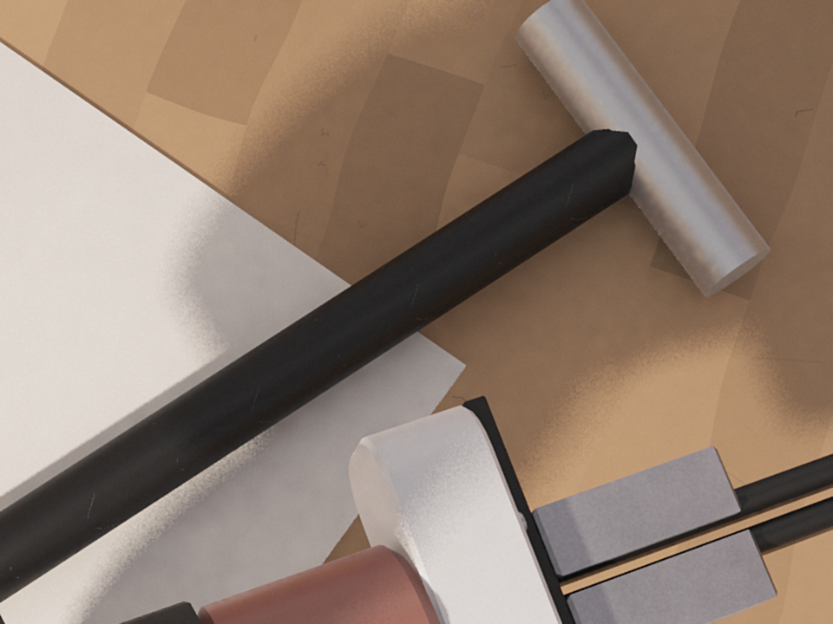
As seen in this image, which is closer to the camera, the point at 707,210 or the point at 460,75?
the point at 707,210

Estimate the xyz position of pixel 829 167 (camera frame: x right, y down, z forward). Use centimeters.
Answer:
(14.2, -5.0, 65.4)

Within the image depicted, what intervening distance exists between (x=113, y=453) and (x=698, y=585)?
222 mm

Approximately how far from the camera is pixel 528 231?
62.1cm

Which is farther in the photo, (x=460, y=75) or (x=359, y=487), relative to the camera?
(x=460, y=75)

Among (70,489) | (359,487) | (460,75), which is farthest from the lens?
(460,75)

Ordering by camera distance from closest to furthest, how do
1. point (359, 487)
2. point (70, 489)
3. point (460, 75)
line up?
point (359, 487)
point (70, 489)
point (460, 75)

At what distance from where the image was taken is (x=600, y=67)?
63.3 cm

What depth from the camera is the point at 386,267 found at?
24.41 inches

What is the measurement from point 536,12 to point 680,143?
6.6 centimetres

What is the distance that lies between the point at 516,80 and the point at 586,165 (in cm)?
5.3

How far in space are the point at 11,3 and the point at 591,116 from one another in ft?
0.681

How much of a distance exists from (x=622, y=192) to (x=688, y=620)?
0.707 feet

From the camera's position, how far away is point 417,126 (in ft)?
2.155

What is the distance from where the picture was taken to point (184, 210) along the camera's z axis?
2.121 feet

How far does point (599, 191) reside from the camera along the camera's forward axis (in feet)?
2.054

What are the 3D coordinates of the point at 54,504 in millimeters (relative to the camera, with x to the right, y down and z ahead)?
(-113, 60, 595)

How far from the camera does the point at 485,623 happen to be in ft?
1.410

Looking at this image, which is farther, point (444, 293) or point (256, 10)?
point (256, 10)

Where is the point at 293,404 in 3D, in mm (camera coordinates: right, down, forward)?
(-39, 30, 611)

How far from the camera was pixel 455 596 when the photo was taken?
16.95 inches

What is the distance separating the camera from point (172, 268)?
64.1 cm

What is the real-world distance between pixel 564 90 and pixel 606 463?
0.412 feet
